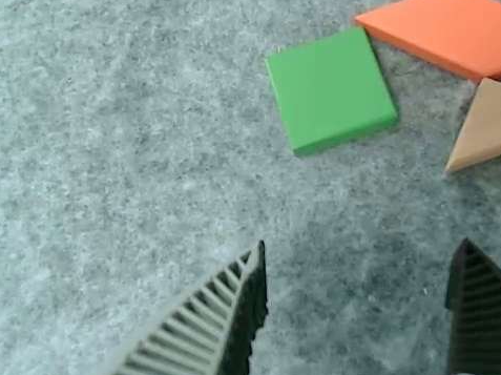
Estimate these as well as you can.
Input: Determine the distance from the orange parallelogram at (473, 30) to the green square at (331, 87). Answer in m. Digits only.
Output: 0.047
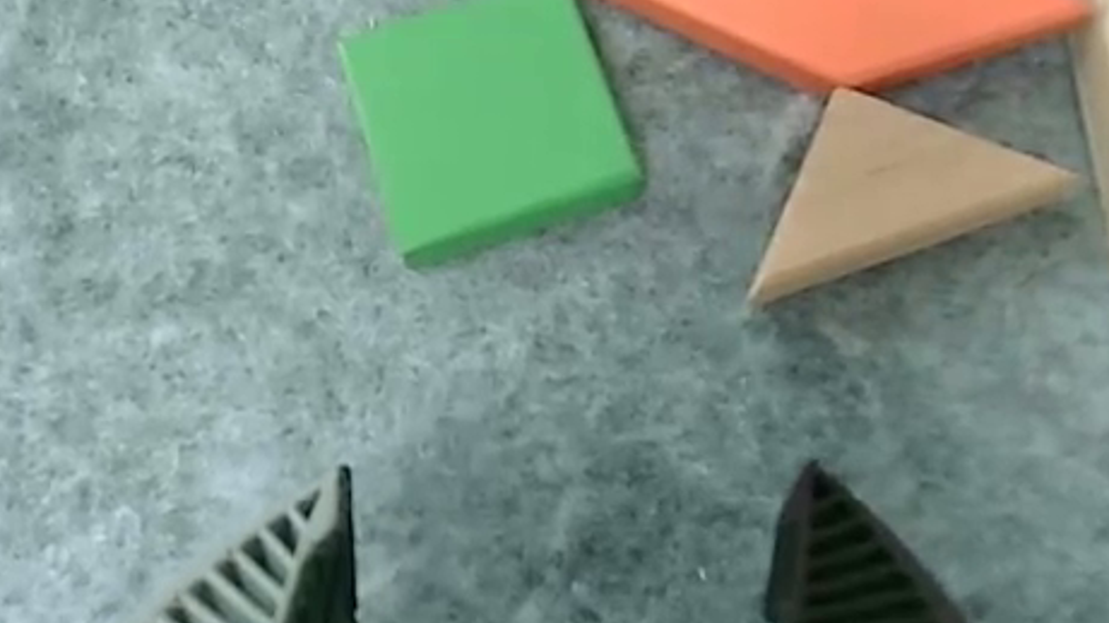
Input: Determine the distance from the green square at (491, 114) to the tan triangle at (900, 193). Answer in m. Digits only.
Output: 0.053
